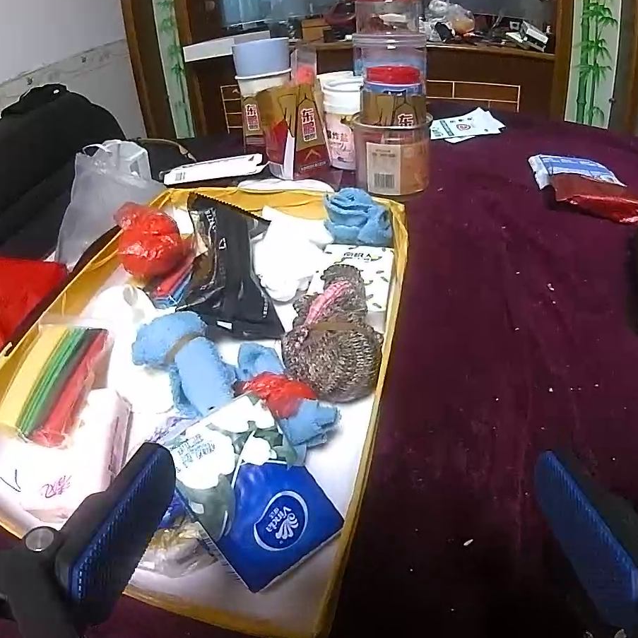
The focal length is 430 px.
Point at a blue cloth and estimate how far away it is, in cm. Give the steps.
Pixel: (357, 215)
Endpoints: (326, 217), (389, 217)
Apparent size = 389 - 326 = 63 px
Real size ≈ 4.8 cm
Distance from the camera = focal length · real size / apparent size = 430 · 4.8 / 63 = 32.8 cm
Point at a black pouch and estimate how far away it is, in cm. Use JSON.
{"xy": [227, 271], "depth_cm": 27.5}
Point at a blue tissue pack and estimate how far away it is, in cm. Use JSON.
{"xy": [276, 522], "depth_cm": 15.9}
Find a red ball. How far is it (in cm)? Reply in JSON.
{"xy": [149, 243], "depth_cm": 28.2}
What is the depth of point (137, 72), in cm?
131.4
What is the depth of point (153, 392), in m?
0.23
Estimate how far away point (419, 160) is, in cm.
41.6
